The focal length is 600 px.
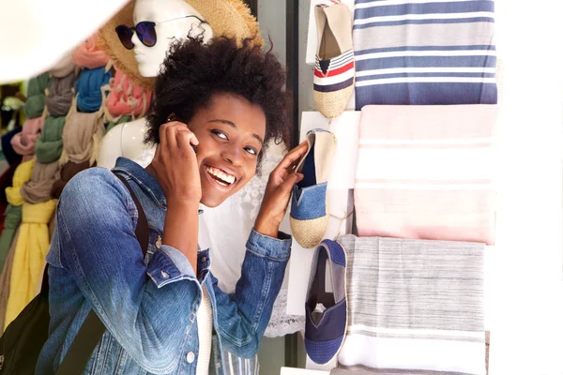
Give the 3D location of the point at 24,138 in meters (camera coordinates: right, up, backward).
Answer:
(-0.64, 0.12, -1.50)

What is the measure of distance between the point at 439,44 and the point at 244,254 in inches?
22.7

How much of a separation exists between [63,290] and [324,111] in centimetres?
55

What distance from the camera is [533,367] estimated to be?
3.31 ft

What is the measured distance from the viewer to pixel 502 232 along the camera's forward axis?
1037 millimetres

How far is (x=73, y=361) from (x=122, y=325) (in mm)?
98

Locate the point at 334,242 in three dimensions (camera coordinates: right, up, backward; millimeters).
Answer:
(95, -98, -1069)

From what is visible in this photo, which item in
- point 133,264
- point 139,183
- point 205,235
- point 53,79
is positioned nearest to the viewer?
point 133,264

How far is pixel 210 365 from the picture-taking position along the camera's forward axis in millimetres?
1030

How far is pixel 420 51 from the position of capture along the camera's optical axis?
107cm

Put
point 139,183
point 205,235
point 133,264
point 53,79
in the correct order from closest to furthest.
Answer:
point 133,264
point 139,183
point 205,235
point 53,79

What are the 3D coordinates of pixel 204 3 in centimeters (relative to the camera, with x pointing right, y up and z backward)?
(-17, 40, -129)

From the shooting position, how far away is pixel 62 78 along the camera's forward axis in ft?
5.20

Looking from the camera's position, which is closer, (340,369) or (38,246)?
(340,369)

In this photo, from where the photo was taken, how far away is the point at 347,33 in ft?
3.61

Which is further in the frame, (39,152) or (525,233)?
(39,152)

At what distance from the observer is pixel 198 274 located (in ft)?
2.95

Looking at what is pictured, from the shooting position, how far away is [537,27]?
1043 mm

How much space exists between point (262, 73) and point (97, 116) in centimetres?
63

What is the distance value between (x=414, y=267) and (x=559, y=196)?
0.91 feet

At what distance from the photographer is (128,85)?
1.51 meters

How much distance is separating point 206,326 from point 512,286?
20.6 inches

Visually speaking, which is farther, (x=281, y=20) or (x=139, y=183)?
(x=281, y=20)
